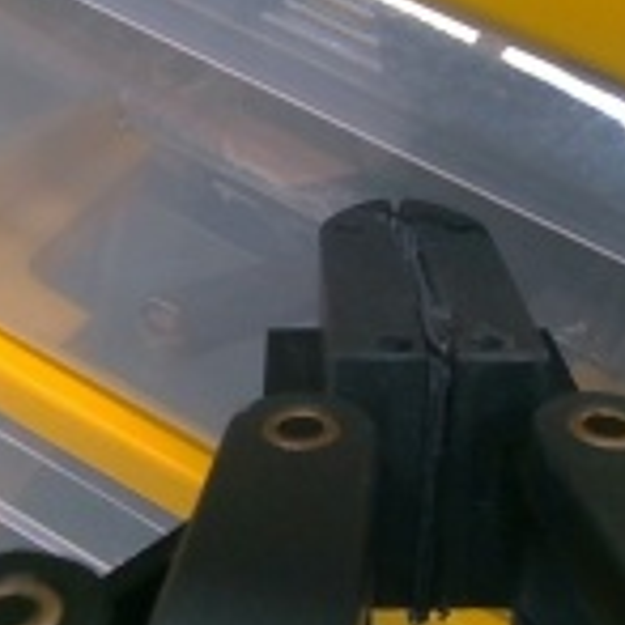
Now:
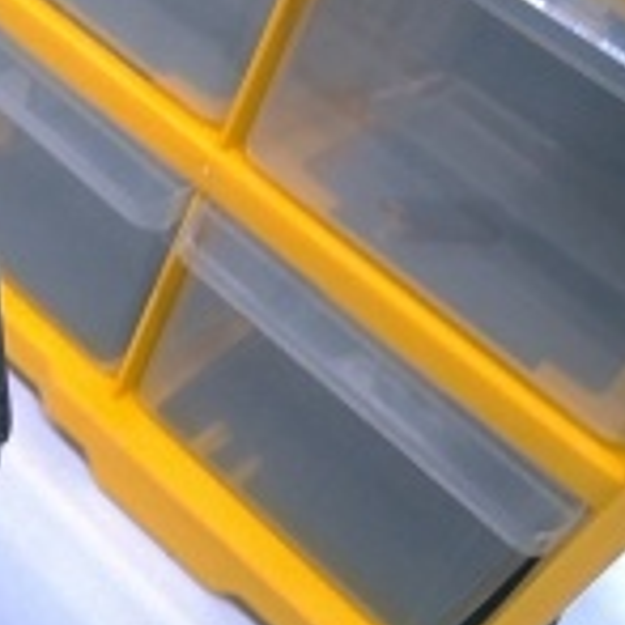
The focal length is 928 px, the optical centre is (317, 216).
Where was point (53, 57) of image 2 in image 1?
out of view
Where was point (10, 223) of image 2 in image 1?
out of view
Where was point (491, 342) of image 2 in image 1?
hidden
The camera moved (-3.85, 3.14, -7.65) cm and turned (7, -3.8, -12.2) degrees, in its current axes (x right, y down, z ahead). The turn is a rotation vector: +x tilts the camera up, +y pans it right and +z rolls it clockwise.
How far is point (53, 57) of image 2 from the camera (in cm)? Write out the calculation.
Same point in image 1: out of view, so can't triangulate
Depth ≈ 24.5 cm
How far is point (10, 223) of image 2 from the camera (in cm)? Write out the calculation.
Same point in image 1: out of view, so can't triangulate
Depth ≈ 28.6 cm
